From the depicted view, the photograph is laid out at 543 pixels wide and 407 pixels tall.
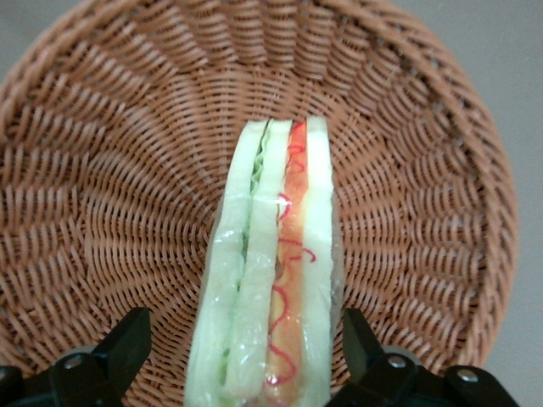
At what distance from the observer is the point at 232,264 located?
0.129 meters

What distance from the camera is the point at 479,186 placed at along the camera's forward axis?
6.56 inches

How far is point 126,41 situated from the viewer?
6.96 inches

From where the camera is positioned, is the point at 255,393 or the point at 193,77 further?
the point at 193,77

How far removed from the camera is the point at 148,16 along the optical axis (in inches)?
6.68

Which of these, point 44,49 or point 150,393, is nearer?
point 44,49

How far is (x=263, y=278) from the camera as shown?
124 millimetres

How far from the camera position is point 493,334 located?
16.9 centimetres

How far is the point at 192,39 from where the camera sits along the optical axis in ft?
0.615

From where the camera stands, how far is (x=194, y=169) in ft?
0.698

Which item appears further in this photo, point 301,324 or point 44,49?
point 44,49

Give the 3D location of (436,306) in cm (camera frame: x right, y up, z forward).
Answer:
(9.5, -5.8, 19.1)

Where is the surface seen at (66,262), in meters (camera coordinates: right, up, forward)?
(-0.136, -0.036, 0.214)

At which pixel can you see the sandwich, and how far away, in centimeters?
(271, 271), 12.6 centimeters

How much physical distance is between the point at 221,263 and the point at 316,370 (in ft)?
0.172

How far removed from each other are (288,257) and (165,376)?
156 millimetres

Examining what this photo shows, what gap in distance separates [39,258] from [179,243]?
8.4cm

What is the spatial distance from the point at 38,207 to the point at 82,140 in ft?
0.159

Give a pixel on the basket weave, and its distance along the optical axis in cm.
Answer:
(111, 178), 21.4 cm
